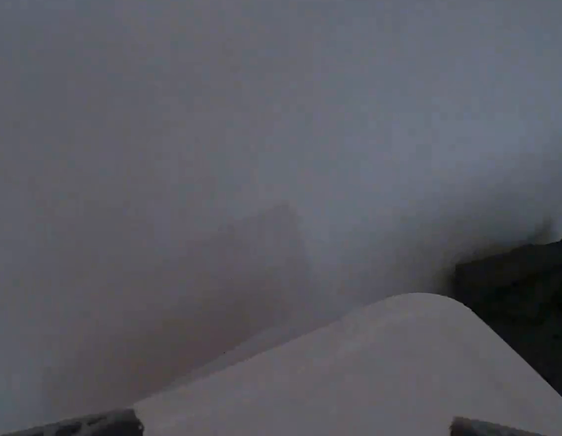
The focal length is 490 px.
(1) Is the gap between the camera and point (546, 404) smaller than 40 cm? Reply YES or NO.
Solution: YES
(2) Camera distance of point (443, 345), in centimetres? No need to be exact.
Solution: Depth: 30 cm.
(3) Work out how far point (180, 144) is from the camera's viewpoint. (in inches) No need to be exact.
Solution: Its depth is about 18 in.
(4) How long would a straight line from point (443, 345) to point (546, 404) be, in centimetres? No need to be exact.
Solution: About 7 cm.
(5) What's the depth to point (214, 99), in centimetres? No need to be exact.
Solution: Approximately 44 cm.
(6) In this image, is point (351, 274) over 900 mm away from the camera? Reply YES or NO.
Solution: NO
